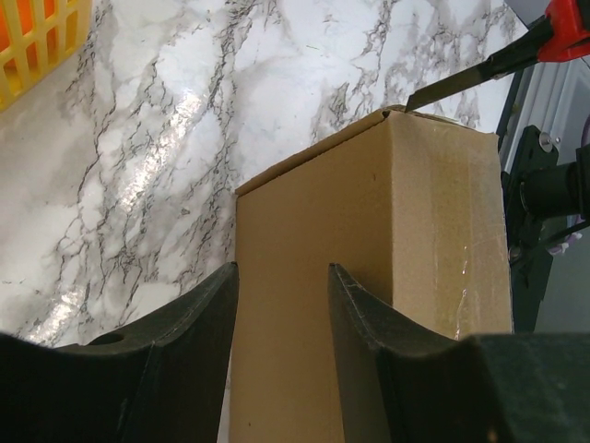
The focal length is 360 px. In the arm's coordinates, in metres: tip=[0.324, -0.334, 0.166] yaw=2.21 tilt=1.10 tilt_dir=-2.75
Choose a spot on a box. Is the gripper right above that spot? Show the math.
Box: pixel (394, 198)
Spot straight below the gripper: (207, 279)
Offset right in the picture ≈ 0.028 m
Offset up in the picture ≈ 0.024 m
Picture right, in the arm's axes = (cos(yaw), sin(yaw)) = (cos(2.21), sin(2.21)) = (-0.597, 0.803)
Picture up, in the arm's axes = (-sin(yaw), cos(yaw)) = (-0.803, -0.597)
Move = offset right × picture right + offset up × picture up = 0.028 × (-0.597, 0.803) + 0.024 × (-0.803, -0.597) = (-0.036, 0.008) m
New position = tip + move = (0.324, -0.334) + (-0.036, 0.008) = (0.288, -0.326) m
Length of the move = √((-0.036)² + 0.008²) = 0.037 m
Lined up (within 0.02 m)? 0.037 ≥ 0.02, so no
